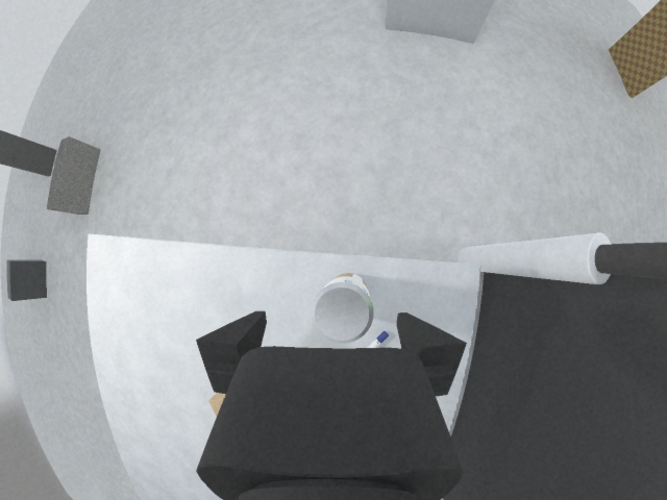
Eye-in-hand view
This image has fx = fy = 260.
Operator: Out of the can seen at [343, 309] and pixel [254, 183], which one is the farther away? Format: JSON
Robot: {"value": "pixel [254, 183]"}
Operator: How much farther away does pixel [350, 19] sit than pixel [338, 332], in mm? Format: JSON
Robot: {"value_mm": 799}
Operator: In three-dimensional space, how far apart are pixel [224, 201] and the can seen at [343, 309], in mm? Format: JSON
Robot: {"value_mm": 979}
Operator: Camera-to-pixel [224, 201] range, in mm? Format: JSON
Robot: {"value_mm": 1034}
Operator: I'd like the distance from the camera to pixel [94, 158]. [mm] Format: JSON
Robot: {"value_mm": 1105}
